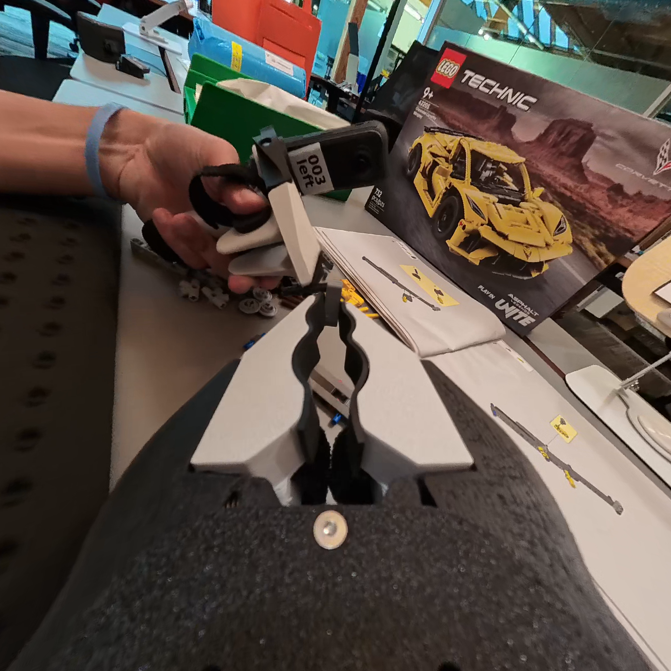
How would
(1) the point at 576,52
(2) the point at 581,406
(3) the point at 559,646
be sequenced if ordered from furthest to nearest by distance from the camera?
(1) the point at 576,52, (2) the point at 581,406, (3) the point at 559,646

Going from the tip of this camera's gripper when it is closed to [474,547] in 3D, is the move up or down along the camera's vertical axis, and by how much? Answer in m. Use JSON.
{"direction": "down", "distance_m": 0.051}

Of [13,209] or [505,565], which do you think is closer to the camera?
[505,565]

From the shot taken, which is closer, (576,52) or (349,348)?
(349,348)

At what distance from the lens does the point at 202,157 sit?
7.44 inches

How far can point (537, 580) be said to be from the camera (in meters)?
0.044

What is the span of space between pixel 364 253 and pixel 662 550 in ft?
1.405

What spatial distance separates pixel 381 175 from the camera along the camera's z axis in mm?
239

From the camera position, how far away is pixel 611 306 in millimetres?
2839

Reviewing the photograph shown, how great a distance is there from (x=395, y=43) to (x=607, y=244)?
6.826m

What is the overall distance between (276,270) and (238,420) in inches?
4.76

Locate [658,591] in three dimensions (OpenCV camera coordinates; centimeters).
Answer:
(23.8, 18.9, 20.8)

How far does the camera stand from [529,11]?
366.4cm

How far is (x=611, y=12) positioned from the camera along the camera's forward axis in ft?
10.113

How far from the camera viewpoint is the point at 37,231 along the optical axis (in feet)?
0.650

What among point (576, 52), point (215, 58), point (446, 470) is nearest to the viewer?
point (446, 470)

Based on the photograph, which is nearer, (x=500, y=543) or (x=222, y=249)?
(x=500, y=543)

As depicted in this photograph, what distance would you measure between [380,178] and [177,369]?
22.0cm

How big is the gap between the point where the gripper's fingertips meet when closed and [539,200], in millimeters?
397

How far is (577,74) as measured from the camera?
3.309m

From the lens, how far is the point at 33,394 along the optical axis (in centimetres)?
13.3

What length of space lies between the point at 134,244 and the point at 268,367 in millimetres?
234

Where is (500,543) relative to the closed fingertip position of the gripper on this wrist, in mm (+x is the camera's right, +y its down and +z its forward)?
(29, 51, -104)

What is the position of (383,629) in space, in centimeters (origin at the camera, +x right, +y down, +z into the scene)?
(0.7, 4.1, 3.9)

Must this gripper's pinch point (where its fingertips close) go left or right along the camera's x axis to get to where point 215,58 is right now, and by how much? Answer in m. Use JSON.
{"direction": "left", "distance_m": 0.377}

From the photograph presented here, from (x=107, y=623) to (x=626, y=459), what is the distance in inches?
17.71

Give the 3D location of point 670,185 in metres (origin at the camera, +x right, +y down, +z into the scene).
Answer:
(0.360, -0.162, 0.303)
